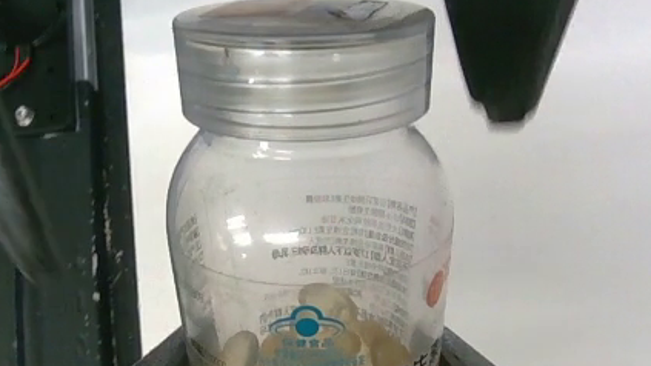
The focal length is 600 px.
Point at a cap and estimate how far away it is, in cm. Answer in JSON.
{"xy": [296, 66], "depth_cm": 7.8}
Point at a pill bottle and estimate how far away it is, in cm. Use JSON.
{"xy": [310, 205], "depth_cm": 8.8}
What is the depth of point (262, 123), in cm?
8.3
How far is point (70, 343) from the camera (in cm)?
43.3
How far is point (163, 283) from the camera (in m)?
0.442
